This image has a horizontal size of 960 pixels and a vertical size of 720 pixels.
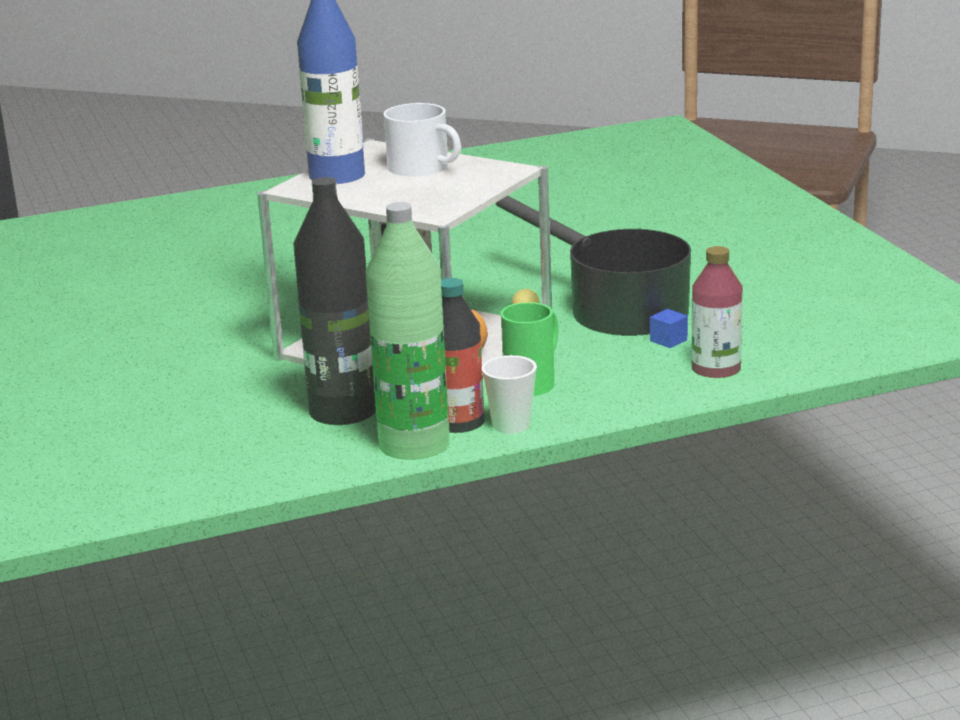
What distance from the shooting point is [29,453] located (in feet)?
7.295

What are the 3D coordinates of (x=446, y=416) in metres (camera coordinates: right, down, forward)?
(-0.041, 0.069, 2.174)

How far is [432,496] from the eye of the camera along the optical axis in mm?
3380

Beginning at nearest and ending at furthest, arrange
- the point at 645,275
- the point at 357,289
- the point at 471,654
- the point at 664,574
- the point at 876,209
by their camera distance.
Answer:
1. the point at 357,289
2. the point at 645,275
3. the point at 471,654
4. the point at 664,574
5. the point at 876,209

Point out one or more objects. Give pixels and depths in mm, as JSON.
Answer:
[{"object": "mug", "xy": [532, 339], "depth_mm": 2275}]

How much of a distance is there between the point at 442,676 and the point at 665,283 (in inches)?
31.38

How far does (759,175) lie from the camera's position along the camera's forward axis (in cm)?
304.3

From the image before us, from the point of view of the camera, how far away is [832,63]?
12.356ft

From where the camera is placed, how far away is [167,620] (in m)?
3.030

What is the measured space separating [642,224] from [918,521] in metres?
0.821

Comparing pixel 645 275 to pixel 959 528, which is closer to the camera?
pixel 645 275

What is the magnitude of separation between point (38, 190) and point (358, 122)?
2.960 m

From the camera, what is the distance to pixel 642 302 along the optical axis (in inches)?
96.21

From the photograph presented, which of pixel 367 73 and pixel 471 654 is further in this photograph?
pixel 367 73

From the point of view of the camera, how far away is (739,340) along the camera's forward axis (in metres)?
2.327

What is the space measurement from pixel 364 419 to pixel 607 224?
751 mm

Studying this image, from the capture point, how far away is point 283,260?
2781 mm

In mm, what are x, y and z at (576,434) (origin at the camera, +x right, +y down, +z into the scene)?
(119, 92, 2206)
